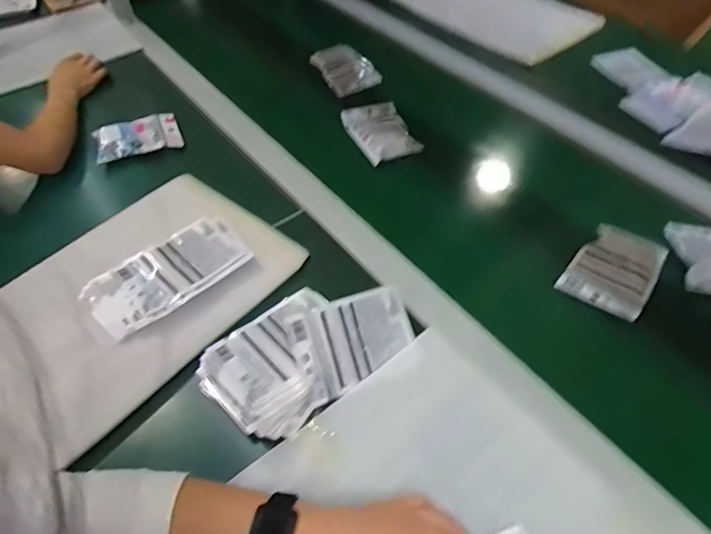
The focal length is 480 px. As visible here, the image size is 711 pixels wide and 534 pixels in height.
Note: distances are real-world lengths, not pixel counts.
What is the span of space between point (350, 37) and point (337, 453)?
4.609 feet

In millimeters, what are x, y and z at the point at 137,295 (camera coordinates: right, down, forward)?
(-259, 34, 565)

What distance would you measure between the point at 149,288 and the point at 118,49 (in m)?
0.66

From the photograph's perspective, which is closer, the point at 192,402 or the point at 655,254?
the point at 192,402

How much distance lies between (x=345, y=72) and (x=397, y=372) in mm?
636

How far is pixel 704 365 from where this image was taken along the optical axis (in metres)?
0.70

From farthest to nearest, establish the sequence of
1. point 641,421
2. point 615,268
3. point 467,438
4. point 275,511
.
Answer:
point 641,421, point 615,268, point 467,438, point 275,511

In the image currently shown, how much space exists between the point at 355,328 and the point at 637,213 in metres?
0.47

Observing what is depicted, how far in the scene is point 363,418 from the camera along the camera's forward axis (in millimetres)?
498

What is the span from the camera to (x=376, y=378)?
0.51m

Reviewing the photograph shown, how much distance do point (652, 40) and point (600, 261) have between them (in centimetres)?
73.5

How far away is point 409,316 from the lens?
0.54 m

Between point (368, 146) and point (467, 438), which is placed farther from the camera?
point (368, 146)

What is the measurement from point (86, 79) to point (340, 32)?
0.86 metres

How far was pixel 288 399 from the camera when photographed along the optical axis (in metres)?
0.48

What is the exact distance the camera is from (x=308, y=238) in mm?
662

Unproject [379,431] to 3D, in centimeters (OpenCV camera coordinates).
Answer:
(2.5, 17.1, 49.6)

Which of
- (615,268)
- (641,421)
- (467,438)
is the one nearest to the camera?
(467,438)

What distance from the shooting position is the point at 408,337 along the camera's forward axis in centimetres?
53.6

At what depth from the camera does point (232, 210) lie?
66.4cm

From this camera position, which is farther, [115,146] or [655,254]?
[115,146]

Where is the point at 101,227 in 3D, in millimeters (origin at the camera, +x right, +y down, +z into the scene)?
(-344, -53, 644)

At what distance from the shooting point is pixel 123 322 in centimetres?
54.8
